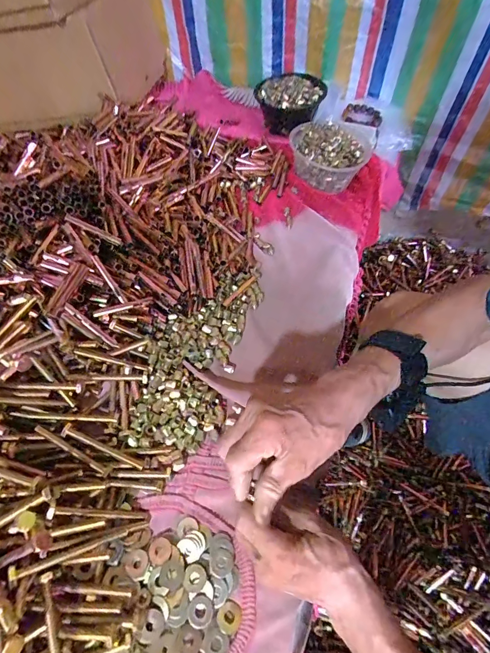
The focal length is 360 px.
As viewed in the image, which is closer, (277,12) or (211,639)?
(211,639)

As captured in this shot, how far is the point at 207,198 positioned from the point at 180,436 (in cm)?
47.6

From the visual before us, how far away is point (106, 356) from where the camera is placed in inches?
19.20

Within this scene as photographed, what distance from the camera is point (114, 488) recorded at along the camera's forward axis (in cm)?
42.1

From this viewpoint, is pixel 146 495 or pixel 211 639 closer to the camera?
pixel 211 639

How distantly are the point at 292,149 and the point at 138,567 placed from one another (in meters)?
0.753

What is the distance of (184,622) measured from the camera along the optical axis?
354 millimetres

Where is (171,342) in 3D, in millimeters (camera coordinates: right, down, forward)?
(-107, 23, 525)

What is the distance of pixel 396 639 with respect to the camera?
0.295m

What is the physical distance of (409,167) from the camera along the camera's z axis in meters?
1.026

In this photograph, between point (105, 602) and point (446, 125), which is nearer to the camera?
point (105, 602)

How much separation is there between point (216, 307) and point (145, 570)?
1.156 ft

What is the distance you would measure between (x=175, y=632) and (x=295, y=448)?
0.227 m

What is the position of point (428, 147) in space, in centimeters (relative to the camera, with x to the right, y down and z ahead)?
(52.2, -50.8, 101.7)

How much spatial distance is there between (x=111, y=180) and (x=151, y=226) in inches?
4.99

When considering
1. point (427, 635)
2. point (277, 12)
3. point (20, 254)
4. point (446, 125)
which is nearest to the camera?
point (20, 254)

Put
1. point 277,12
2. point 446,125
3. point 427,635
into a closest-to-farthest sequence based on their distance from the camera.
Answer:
point 427,635 < point 277,12 < point 446,125

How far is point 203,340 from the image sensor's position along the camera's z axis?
53.6 centimetres

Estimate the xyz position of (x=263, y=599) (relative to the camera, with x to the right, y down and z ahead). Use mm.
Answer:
(19, 283, 370)

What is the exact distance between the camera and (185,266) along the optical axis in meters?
0.573

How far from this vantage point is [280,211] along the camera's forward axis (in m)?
0.739

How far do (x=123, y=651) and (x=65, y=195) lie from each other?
565 millimetres

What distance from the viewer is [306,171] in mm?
727
